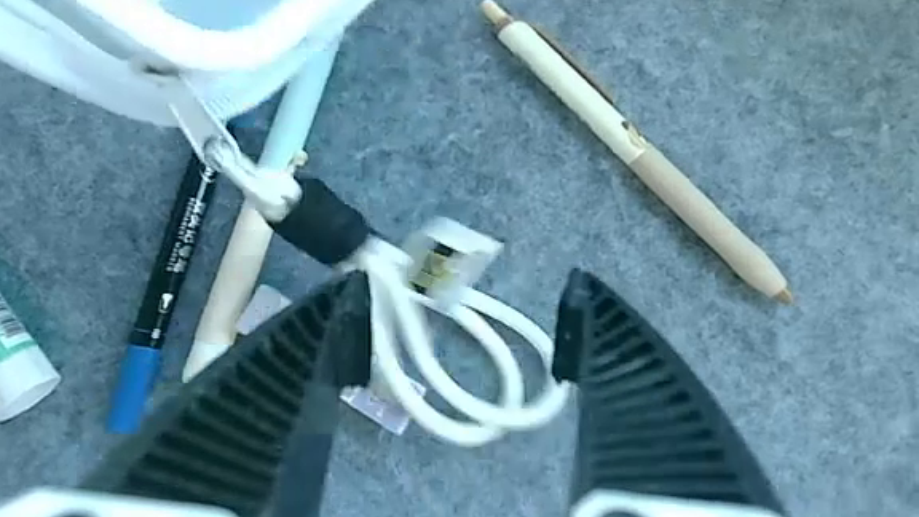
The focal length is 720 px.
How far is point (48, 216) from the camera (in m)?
0.24
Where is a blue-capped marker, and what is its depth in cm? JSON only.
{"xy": [161, 288], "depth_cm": 22.4}
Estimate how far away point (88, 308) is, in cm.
23.0
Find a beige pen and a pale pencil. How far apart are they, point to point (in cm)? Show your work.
Beige pen: at (632, 146), depth ≈ 24.3 cm
Pale pencil: at (235, 288), depth ≈ 22.5 cm
Gap in the image plane ≈ 13.7 cm
Depth gap = 24.3 − 22.5 = 1.8 cm
Straight-line distance = √(gap in the image plane² + depth gap²) = √(13.7² + 1.8²) = 13.8 cm
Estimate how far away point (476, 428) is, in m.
0.22
